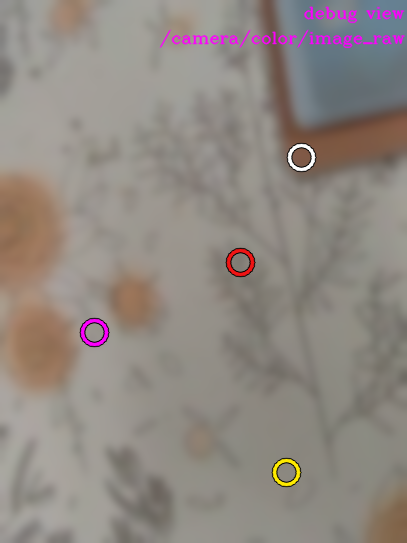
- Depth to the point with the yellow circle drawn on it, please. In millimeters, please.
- Around 215 mm.
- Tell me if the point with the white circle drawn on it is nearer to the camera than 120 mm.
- No.
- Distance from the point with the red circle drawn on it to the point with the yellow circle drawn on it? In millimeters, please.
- Around 65 mm.
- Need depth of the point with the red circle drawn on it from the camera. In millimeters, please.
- Around 226 mm.
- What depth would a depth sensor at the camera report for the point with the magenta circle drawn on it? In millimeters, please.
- Around 238 mm.
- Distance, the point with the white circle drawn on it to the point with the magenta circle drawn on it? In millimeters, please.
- Around 87 mm.
